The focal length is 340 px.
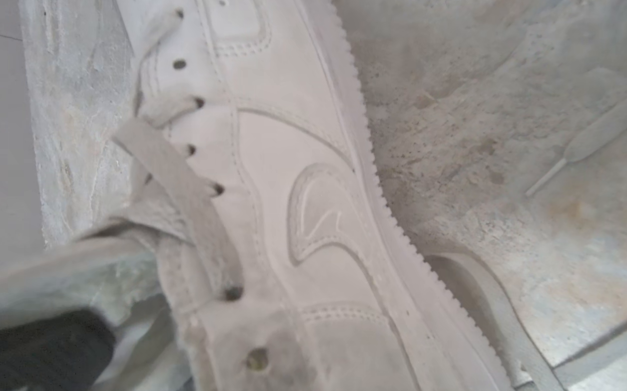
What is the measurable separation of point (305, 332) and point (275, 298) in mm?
11

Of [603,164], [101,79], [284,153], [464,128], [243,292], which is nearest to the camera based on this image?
[243,292]

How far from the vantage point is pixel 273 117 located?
0.107 m

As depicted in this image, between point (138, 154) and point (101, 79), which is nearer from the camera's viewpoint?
point (138, 154)

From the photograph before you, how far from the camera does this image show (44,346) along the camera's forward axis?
0.284ft

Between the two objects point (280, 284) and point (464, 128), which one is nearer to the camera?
point (280, 284)

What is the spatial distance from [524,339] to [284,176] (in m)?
0.130

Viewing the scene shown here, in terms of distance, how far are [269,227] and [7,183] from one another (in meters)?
0.521

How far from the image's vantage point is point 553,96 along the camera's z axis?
131 millimetres

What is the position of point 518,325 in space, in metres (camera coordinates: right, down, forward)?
(0.093, 0.055, 0.143)

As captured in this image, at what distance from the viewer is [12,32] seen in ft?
1.410

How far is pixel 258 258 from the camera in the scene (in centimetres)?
8.5

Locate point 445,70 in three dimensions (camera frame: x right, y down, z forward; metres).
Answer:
(0.059, -0.051, 0.153)

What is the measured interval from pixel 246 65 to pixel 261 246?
58 millimetres

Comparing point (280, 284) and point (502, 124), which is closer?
point (280, 284)

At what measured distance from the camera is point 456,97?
151 millimetres

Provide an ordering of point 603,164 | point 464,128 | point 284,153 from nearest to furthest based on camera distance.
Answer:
1. point 284,153
2. point 603,164
3. point 464,128

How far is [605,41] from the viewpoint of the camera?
0.121m

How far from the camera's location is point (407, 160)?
0.551 feet

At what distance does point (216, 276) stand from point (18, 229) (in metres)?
0.533

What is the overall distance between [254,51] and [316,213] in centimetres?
5.6

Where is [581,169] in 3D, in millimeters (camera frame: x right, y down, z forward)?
(104, -9, 127)

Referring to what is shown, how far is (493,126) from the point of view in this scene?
0.144 meters
